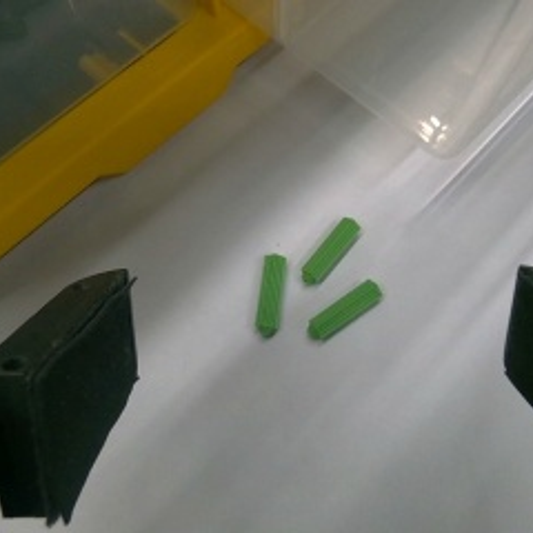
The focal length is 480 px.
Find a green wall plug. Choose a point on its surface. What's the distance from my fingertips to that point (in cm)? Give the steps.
Where the fingertips would meet: pixel (312, 298), depth: about 11.4 cm
Green wall plug: pixel (363, 296), depth: about 14.8 cm
Ahead = object depth - fingertip depth = 14.8 - 11.4 = 3.4 cm
Right of the fingertips: about 1.8 cm
Down from the fingertips: about 0.2 cm
Distance = sqrt(ahead^2 + right^2 + down^2) = sqrt(3.4^2 + 1.8^2 + 0.2^2) = 3.9 cm
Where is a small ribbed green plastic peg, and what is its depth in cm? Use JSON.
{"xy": [276, 263], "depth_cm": 15.3}
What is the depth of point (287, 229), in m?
0.162
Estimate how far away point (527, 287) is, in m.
0.088
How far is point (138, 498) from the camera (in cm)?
13.3
